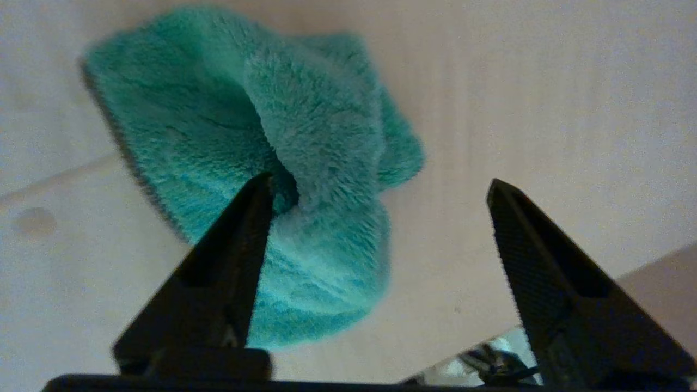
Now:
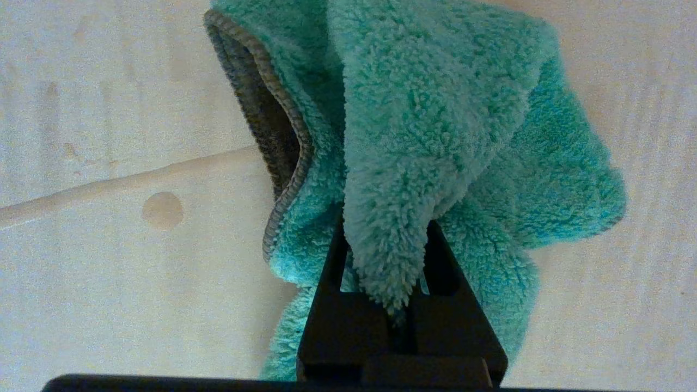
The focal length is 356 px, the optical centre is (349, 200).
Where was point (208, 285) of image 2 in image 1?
[96, 278]
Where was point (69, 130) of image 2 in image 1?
out of view
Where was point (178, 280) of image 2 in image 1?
[66, 281]
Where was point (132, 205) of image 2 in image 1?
[1, 226]
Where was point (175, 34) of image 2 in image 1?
[8, 71]
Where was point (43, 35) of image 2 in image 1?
out of view
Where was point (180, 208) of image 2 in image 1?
[52, 219]
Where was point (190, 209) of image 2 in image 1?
[63, 218]
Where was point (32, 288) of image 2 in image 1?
out of view
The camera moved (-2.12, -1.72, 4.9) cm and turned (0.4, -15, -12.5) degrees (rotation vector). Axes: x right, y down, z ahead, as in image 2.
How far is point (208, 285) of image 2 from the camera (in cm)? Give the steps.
Same point in image 1: (96, 278)
Lens distortion: small
Corrected for the turn = (96, 278) rotated by (-0.4, 15, 12.5) degrees = (207, 230)
Disparity in y = 230 - 285 = -55 px
Pixels from centre = 230 - 200 = 30 px
Depth = (focal length * move down - pixels from centre * move ahead) / disparity = (356 * (-1.72) - 30 * 4.9) / (-55) = (-612.32 - 147) / (-55) = -759.32 / (-55) = 13.8 cm
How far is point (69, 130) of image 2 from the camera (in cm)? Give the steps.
Same point in image 1: out of view, so can't triangulate
Depth by eye: about 12.5 cm
